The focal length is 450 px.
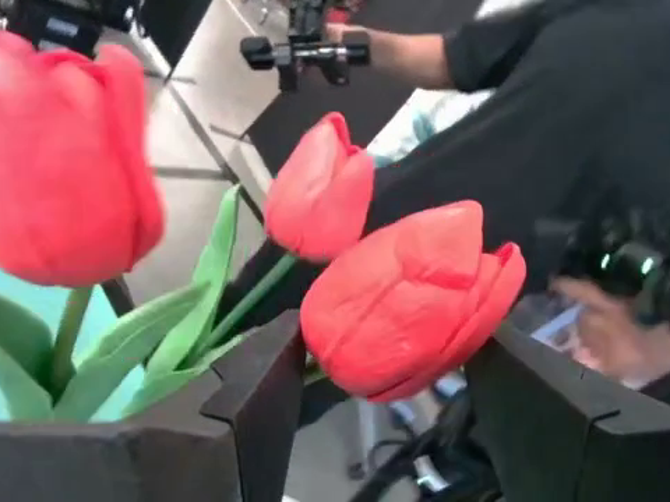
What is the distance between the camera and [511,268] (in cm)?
8.4

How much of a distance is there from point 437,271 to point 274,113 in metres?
2.688

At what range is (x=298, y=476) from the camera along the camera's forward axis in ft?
5.226

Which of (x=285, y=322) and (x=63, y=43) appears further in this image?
(x=63, y=43)

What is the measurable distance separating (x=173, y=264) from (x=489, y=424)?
1.770 metres

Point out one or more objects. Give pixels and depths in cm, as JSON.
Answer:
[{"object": "black shirt", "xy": [568, 126], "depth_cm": 54.7}]

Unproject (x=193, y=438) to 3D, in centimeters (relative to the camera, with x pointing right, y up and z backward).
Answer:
(-1.4, -1.9, -4.5)

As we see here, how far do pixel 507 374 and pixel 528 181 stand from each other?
0.538m

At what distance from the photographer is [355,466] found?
1778mm

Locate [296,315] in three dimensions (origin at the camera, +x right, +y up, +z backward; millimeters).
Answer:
(-8, -14, -99)

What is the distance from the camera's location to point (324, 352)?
0.295 feet

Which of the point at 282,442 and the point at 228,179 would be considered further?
the point at 228,179

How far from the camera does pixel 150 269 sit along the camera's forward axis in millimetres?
1644

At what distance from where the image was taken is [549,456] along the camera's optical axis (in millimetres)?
69

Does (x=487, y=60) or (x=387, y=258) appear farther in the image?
(x=487, y=60)

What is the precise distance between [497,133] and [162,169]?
5.914 feet

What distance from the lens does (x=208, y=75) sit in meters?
2.970

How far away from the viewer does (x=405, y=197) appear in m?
0.615
